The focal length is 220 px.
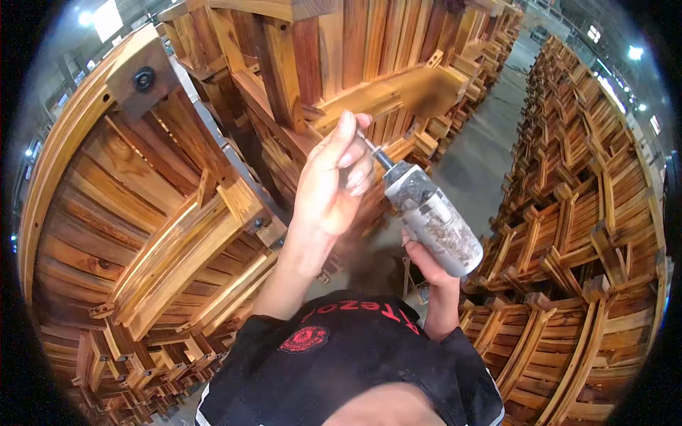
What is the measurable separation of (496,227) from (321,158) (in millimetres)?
1849

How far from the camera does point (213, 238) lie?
329mm

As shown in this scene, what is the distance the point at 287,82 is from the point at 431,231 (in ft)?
0.844

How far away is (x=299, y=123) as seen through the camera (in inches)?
13.09

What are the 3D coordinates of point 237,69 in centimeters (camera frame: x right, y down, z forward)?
(-29.8, -37.5, 45.3)

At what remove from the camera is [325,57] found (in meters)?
0.308

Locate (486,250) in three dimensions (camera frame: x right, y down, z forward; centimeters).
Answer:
(111.3, 34.7, 146.4)

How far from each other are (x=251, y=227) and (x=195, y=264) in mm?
145

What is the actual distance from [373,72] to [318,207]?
0.362 m

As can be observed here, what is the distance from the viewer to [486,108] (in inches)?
87.09

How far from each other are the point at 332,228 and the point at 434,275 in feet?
0.421

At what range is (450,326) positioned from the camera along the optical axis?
1.045ft

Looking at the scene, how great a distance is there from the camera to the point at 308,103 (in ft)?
1.201

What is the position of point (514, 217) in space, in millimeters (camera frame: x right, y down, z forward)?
(1250, 76, 1281)

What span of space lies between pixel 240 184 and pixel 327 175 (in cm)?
18.0

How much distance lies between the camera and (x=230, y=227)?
0.338 metres

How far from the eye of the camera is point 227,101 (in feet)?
2.073

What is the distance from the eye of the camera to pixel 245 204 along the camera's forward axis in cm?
29.8
